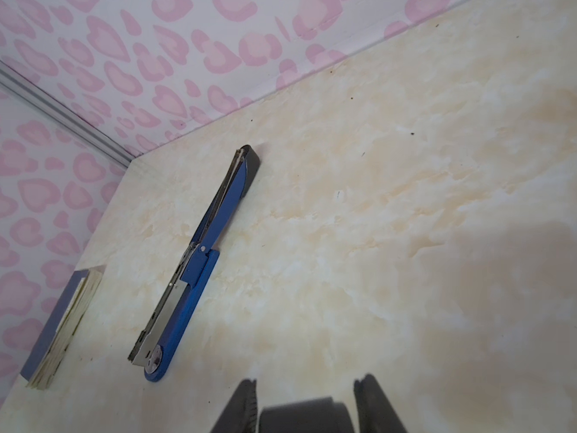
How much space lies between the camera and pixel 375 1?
37.6cm

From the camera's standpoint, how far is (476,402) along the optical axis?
15.7cm

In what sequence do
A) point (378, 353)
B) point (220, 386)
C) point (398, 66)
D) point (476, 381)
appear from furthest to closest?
point (398, 66), point (220, 386), point (378, 353), point (476, 381)

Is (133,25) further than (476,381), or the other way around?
(133,25)

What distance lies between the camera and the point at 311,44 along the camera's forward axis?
445mm

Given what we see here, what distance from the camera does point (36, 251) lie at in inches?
26.93

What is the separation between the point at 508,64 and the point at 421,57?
0.303ft

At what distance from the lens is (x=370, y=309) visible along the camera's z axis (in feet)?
0.721

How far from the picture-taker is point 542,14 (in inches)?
9.91

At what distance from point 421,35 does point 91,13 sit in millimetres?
513

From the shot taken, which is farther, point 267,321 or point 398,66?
point 398,66

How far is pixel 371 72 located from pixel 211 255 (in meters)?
0.289

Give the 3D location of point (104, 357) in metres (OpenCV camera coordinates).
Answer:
(-0.258, 0.188, 0.417)

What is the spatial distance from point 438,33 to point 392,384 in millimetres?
337

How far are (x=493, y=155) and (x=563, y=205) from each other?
0.058 metres

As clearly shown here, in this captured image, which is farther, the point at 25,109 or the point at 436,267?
the point at 25,109

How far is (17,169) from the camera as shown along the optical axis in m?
0.675

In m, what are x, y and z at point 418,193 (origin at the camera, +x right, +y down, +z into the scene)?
(0.111, -0.018, 0.242)

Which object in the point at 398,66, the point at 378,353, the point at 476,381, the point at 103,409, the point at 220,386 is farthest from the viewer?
the point at 103,409

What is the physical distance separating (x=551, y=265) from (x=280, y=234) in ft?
0.748

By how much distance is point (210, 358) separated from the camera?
0.297 m

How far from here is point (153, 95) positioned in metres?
0.620

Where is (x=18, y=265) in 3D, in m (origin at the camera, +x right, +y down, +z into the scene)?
(-0.580, 0.101, 0.658)
